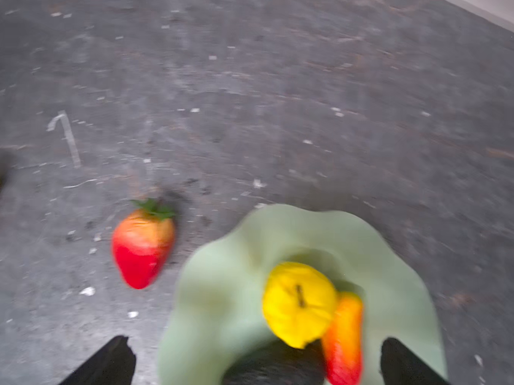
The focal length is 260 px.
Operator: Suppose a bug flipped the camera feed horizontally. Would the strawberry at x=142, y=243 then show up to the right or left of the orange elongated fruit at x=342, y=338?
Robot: right
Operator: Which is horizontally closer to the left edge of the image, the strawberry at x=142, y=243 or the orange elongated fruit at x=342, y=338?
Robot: the strawberry
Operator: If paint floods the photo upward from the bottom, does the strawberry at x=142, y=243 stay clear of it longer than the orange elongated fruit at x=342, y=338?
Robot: yes
